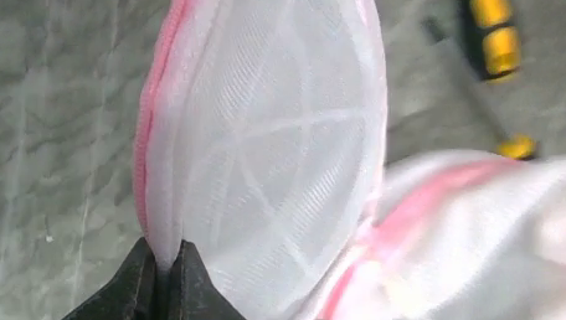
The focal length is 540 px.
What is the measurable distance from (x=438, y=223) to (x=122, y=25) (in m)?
0.17

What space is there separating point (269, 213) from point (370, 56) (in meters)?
0.07

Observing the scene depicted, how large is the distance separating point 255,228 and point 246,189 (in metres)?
0.02

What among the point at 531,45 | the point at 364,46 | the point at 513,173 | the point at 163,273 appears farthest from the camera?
the point at 531,45

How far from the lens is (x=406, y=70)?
290 mm

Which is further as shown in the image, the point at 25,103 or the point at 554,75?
the point at 554,75

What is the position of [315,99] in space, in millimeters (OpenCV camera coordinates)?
(11, -22, 200)

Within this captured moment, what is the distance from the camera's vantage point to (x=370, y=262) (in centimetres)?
24.1

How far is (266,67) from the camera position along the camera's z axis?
174 mm

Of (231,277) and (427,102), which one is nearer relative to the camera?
(231,277)

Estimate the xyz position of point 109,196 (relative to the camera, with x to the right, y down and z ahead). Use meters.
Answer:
(-0.068, 0.014, 0.201)

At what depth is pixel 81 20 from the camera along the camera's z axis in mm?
186

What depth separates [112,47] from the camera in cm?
19.5

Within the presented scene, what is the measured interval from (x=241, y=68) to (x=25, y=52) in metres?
0.08

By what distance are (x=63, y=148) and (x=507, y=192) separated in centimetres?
20.3

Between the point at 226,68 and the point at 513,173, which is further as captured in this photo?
the point at 513,173

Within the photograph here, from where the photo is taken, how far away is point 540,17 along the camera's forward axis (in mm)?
352

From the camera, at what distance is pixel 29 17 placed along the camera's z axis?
17.5cm

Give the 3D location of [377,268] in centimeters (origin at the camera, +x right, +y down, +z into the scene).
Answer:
(4.1, 4.8, 24.4)

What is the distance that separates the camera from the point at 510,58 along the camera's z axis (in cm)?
29.9

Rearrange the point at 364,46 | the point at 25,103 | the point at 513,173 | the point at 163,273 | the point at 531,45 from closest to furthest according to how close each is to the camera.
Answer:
the point at 163,273 < the point at 25,103 < the point at 364,46 < the point at 513,173 < the point at 531,45

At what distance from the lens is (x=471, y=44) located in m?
0.30

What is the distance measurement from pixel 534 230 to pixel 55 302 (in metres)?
0.23
